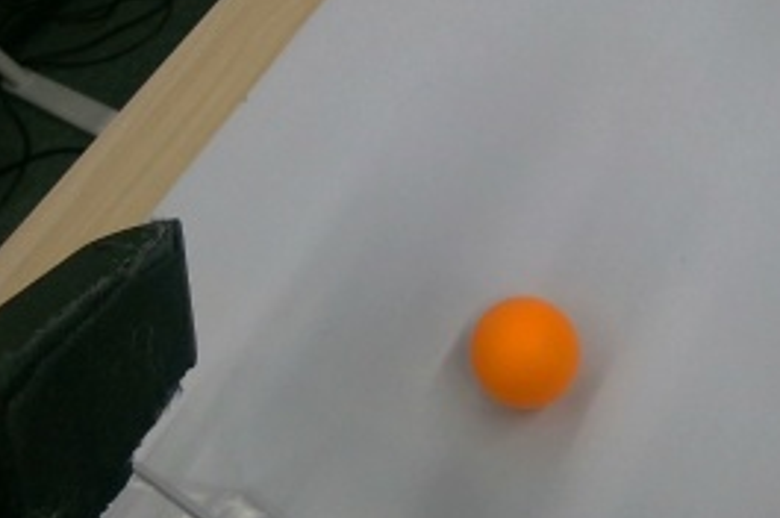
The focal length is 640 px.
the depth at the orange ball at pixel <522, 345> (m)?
The orange ball at pixel <522, 345> sits about 0.225 meters away.
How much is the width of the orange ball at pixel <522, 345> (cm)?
It's about 3.8 centimeters across.
